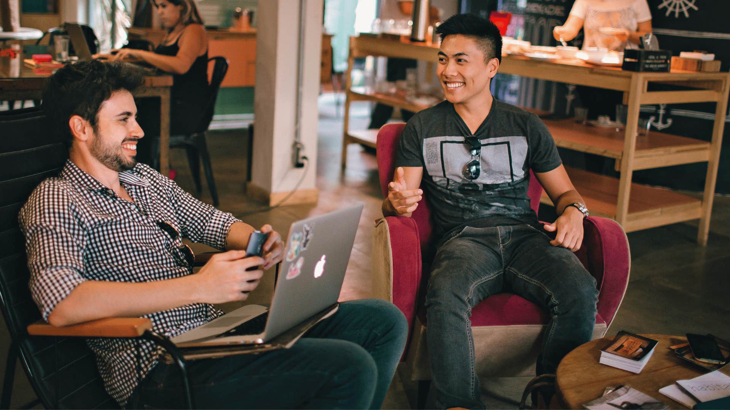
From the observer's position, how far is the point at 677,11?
518 centimetres

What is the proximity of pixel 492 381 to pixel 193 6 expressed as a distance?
3007 millimetres

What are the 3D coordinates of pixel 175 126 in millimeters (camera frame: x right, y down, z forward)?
(-1142, -476, 4051)

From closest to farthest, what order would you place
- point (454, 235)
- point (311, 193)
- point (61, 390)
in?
point (61, 390) → point (454, 235) → point (311, 193)

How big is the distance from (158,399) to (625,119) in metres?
3.37

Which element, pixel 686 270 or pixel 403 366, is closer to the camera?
pixel 403 366

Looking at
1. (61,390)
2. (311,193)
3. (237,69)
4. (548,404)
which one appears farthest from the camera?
(237,69)

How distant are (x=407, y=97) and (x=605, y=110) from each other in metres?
1.47

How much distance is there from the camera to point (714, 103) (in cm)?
505

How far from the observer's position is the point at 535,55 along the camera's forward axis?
393 cm

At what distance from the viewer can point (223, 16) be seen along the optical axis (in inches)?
289

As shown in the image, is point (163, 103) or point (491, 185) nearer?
point (491, 185)

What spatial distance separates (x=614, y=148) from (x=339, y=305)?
7.79 ft

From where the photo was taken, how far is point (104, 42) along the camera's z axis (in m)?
7.95

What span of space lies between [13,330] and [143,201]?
0.44 metres

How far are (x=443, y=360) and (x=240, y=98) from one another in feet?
19.0

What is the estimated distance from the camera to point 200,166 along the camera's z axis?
5.15 m

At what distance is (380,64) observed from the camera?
28.2ft

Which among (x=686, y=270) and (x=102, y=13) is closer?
(x=686, y=270)

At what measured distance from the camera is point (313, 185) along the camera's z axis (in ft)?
15.0

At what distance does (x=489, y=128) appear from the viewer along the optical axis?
2340 mm

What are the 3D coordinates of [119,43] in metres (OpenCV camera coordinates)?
(-2.88, -1.90, 7.86)

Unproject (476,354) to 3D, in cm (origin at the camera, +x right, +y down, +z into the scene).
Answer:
(34, 46, 205)
